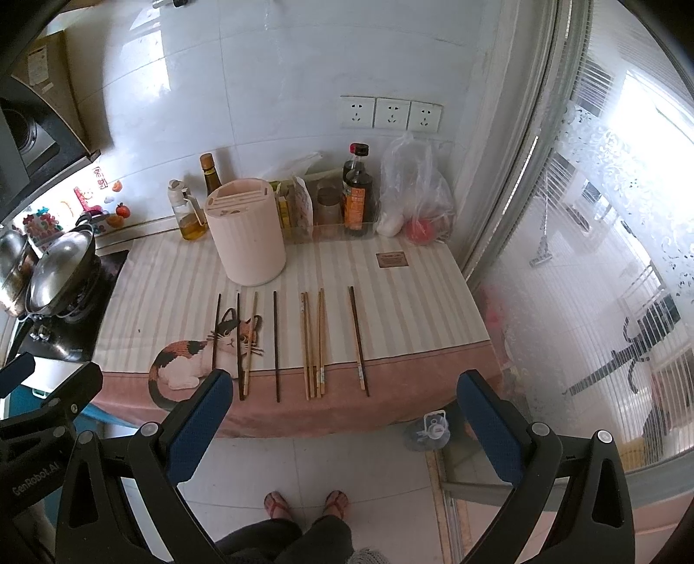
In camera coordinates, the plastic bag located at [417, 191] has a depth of 23.2 inches.
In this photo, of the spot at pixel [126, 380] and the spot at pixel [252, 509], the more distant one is the spot at pixel [252, 509].
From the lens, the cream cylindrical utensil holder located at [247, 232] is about 18.7 inches away.
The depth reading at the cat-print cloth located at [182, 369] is 18.5 inches.
